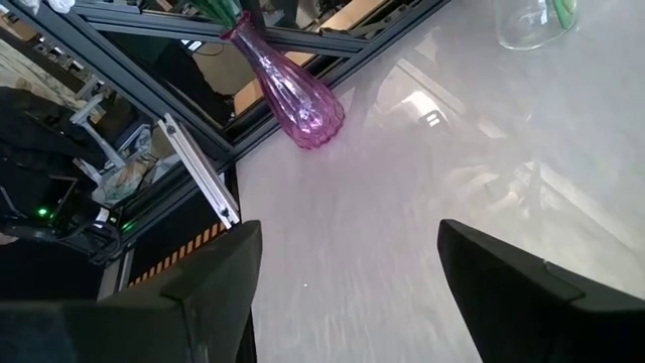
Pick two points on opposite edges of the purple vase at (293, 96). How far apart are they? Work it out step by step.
Physical size ≈ 15.1 cm
Opposite edges: (229, 32), (333, 136)
Apparent size = sqrt((333 - 229)^2 + (136 - 32)^2) = 147 px
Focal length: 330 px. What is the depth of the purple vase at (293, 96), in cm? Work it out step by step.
Distance = focal length * physical size / apparent size = 330 * 15.1 / 147 = 33.9 cm
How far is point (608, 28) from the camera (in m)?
0.247
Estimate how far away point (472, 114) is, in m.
0.274
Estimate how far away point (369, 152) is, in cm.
31.9
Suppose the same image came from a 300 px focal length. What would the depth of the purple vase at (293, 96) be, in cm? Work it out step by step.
Distance = focal length * physical size / apparent size = 300 * 15.1 / 147 = 30.8 cm
